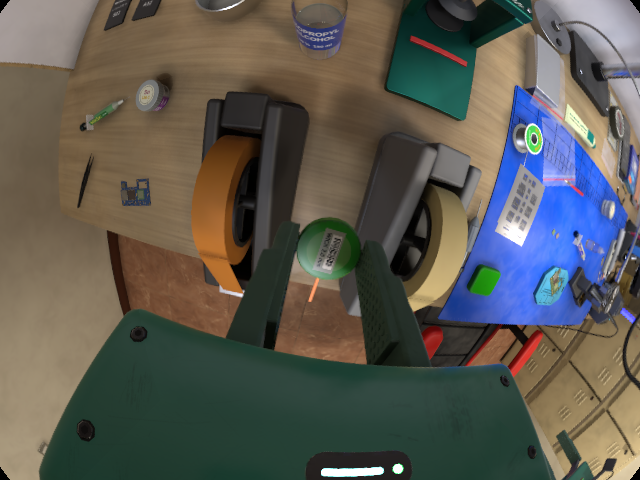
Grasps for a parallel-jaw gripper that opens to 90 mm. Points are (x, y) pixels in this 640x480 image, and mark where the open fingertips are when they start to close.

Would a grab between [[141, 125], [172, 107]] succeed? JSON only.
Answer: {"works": false, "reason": "slips"}

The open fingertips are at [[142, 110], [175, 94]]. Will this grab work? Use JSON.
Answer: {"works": true}

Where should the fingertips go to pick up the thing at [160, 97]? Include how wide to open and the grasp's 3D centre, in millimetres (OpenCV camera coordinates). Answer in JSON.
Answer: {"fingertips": [[150, 119], [165, 76]], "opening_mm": 63, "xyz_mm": [-214, -187, 220]}

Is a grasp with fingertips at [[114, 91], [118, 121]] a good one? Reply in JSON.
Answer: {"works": true}

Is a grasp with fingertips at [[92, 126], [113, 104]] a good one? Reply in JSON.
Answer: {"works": false, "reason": "too_narrow"}

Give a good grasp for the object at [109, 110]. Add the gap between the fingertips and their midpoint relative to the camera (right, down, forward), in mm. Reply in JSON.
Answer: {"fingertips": [[106, 102], [108, 122]], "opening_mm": 37, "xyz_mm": [-329, -198, 221]}

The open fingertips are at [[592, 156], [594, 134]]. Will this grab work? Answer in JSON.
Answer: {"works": false, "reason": "misses"}

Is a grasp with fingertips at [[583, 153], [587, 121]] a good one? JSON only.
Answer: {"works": true}

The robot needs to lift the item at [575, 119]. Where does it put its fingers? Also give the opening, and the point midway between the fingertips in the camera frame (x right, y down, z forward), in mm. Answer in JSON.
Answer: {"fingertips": [[578, 143], [580, 115]], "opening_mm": 60, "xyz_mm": [492, -209, 212]}

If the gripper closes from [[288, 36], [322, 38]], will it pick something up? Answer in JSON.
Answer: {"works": false, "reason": "finger_hits_object"}

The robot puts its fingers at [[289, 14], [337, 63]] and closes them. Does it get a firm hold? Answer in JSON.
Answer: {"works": true}

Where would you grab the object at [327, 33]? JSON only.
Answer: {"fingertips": [[288, 38], [349, 39]]}

